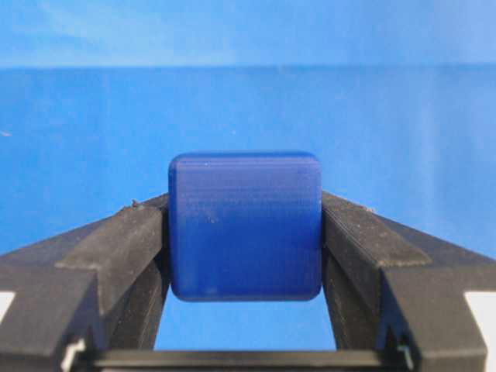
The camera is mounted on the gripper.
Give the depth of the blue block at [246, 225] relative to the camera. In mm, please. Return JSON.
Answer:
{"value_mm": 132}
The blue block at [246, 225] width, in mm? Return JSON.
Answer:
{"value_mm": 41}
